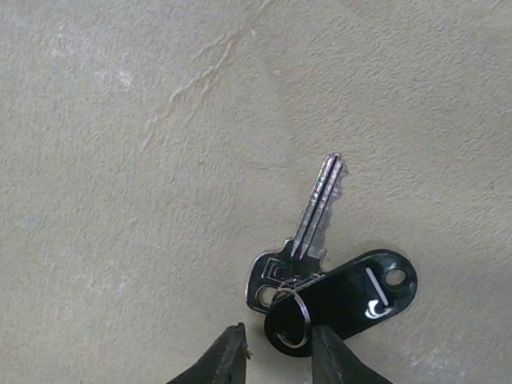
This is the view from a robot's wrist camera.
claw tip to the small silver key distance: 1.8 centimeters
